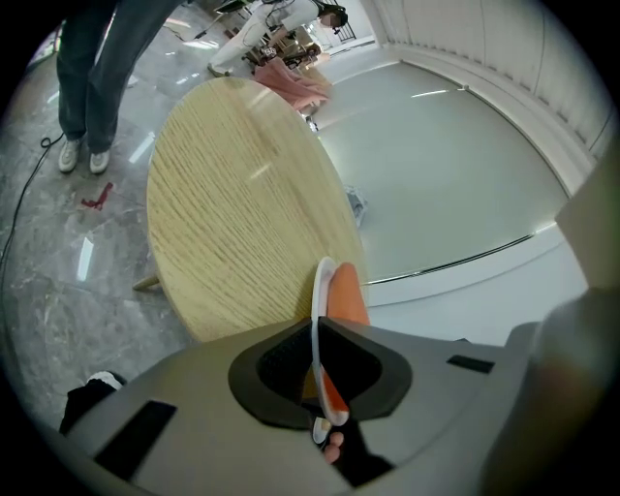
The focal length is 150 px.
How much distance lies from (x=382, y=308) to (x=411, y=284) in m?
0.161

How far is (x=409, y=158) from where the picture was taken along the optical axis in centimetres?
86.8

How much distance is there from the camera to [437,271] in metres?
0.492

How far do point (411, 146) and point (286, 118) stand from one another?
3.834 feet

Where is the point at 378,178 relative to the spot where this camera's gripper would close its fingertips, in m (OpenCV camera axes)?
(0.467, -0.543, 0.840)

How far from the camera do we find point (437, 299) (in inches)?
18.74

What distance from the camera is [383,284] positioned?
1.937ft

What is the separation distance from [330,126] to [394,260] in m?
1.592

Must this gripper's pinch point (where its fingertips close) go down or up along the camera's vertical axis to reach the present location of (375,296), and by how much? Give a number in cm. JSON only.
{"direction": "down", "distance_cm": 16.5}

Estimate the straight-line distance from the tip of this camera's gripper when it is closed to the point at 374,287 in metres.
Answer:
0.575

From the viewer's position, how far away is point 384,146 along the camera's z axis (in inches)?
39.21

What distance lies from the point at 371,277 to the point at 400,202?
1.663 ft

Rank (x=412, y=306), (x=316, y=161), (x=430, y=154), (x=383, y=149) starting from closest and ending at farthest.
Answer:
(x=316, y=161) → (x=412, y=306) → (x=430, y=154) → (x=383, y=149)

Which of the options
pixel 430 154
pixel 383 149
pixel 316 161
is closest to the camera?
pixel 316 161

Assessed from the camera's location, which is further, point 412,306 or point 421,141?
point 421,141

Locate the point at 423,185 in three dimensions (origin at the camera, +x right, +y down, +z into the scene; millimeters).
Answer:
(723, -397, 777)

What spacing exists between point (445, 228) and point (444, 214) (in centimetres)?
8.7

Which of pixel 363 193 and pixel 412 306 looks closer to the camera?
pixel 412 306

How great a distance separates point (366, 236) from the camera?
2.911 feet

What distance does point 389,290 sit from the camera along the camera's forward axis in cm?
56.9

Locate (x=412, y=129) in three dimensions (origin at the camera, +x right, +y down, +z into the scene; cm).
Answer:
(85.6, -100.7, 90.9)

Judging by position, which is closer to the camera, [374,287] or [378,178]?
[374,287]

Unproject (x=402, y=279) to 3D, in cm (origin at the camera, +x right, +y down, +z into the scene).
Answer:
(38.1, 13.9, 55.6)

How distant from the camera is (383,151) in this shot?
3.244 feet

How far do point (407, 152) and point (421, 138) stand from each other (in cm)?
22.6

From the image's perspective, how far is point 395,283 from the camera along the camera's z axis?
56.6 centimetres
